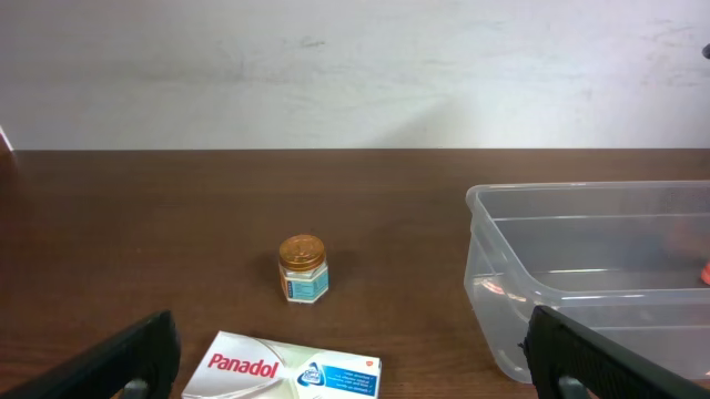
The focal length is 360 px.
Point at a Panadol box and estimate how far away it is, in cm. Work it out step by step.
Position in the image: (295, 367)
Edges: (199, 365), (381, 365)
Size in the image = 381 - 199 = 182 px
True size ~ 12.3 cm
Depth = focal length * true size / size in the image = 360 * 12.3 / 182 = 24.3 cm
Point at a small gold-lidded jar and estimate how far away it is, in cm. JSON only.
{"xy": [302, 267], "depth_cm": 30.1}
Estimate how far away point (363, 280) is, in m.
0.350
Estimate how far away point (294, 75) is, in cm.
56.8
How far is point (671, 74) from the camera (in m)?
0.581
